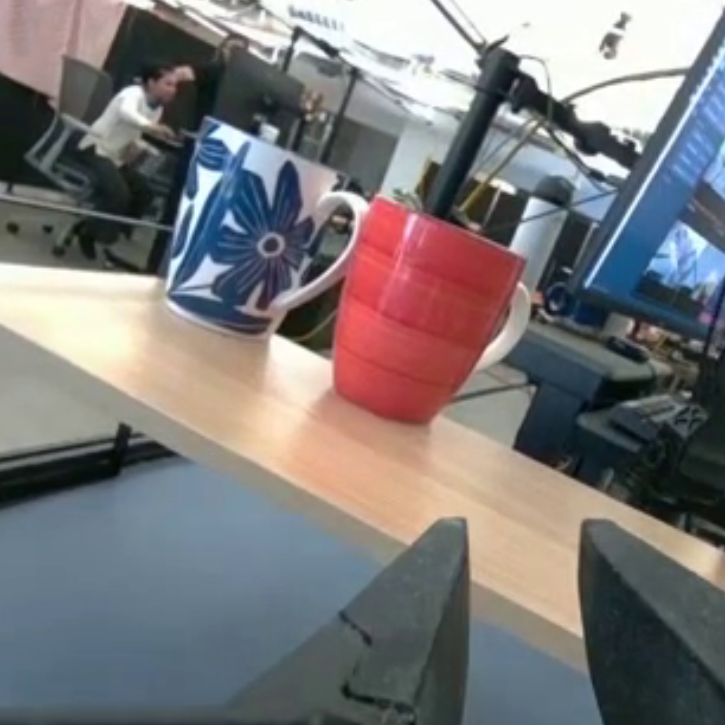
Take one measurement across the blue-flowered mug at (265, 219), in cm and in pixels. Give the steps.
Real size ≈ 10.6 cm
Edge pixels: (229, 330), (288, 153)
Apparent size = √((288 − 229)² + (330 − 153)²) = 187 px
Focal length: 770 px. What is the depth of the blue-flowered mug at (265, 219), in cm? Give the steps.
Distance = focal length × real size / apparent size = 770 × 10.6 / 187 = 43.6 cm
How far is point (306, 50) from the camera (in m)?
4.077
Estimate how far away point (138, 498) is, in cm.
52.8
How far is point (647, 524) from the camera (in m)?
0.405
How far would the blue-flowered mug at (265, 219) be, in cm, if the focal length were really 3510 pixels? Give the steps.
Distance = focal length × real size / apparent size = 3510 × 10.6 / 187 = 199.0 cm
